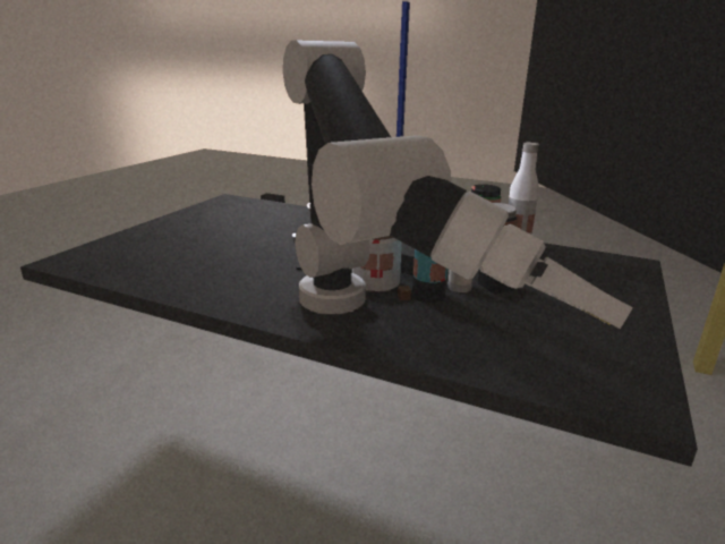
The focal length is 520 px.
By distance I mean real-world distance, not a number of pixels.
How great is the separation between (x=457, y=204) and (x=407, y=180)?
0.152ft

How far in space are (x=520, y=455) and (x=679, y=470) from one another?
1.708 ft

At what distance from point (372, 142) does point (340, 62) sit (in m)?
0.325

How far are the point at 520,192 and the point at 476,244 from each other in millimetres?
740

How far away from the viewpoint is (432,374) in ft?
2.327

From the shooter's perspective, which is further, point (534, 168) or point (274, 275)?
point (534, 168)

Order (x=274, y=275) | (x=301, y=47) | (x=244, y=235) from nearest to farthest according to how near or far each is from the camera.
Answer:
(x=301, y=47) < (x=274, y=275) < (x=244, y=235)

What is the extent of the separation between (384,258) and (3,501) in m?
1.490

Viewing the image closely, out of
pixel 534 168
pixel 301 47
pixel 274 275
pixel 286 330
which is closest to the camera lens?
pixel 301 47

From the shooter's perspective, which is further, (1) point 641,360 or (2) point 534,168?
(2) point 534,168

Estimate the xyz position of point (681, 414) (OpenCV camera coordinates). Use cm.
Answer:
(39.6, 17.7, 64.1)

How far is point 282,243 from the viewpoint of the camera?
3.847 ft

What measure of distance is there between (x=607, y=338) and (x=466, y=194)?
500 mm

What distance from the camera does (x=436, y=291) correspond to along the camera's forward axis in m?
0.901

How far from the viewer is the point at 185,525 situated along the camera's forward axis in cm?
150.3

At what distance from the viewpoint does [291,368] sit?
7.358 feet

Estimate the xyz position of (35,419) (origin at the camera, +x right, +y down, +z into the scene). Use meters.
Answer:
(-1.209, 0.547, 1.909)

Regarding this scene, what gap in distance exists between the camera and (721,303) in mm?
2136

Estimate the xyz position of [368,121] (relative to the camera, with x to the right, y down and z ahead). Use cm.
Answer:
(0.6, -15.1, 51.9)

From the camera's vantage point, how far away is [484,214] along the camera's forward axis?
0.428m

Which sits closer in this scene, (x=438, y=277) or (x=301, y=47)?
(x=301, y=47)

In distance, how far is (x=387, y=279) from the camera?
3.058 feet

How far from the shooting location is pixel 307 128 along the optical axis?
791 mm
